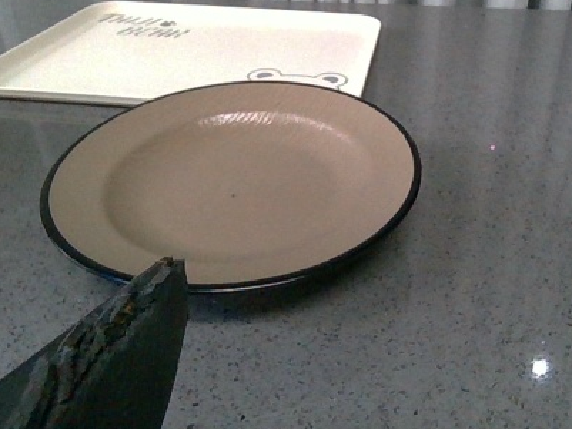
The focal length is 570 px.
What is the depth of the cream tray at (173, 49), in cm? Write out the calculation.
Real span: about 38.7 cm
Edge pixels: (3, 54), (373, 54)
Span in the image = 373 - 3 = 370 px
Distance = focal length * real span / span in the image = 570 * 38.7 / 370 = 59.6 cm
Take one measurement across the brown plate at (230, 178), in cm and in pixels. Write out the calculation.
Real span: about 21.5 cm
Edge pixels: (41, 209), (421, 166)
Span in the image = sqrt((421 - 41)^2 + (209 - 166)^2) = 382 px
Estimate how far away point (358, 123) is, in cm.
40.4
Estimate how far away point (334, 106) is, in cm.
42.1
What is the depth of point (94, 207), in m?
0.32
